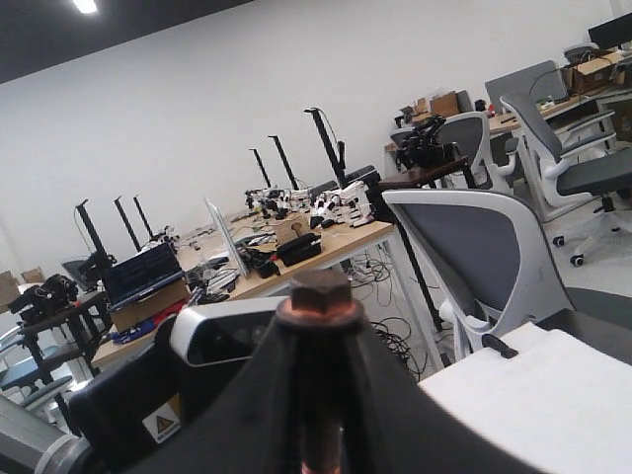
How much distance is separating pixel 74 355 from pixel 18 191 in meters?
3.202

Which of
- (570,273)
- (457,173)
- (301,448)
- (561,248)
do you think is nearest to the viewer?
(301,448)

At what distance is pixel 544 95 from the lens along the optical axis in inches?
141.24

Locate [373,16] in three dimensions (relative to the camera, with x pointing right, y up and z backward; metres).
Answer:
(0.615, 2.170, -5.320)

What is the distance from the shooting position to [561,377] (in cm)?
67.1

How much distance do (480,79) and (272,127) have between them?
2.407m

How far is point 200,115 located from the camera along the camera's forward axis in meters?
5.145

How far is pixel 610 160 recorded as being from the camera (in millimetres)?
2696

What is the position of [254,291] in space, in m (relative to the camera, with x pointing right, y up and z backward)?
(-0.238, -0.289, -1.817)

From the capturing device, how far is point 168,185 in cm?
510.7

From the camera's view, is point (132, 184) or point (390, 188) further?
point (132, 184)

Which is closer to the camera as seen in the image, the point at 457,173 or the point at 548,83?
the point at 457,173

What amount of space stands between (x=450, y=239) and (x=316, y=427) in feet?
3.703

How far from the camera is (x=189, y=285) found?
83.49 inches

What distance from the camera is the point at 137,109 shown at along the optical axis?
5.052 m

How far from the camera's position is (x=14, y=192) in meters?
4.887

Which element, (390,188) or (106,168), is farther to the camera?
(106,168)

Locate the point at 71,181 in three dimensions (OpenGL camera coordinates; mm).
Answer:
(-2500, 342, -4961)

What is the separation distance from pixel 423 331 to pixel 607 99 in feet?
7.602

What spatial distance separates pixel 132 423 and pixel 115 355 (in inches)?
63.64

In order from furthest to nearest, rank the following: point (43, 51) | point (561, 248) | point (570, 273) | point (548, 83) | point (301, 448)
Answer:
point (43, 51)
point (548, 83)
point (561, 248)
point (570, 273)
point (301, 448)

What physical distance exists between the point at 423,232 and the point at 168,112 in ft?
14.315

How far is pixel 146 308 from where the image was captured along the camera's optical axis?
181.5 centimetres
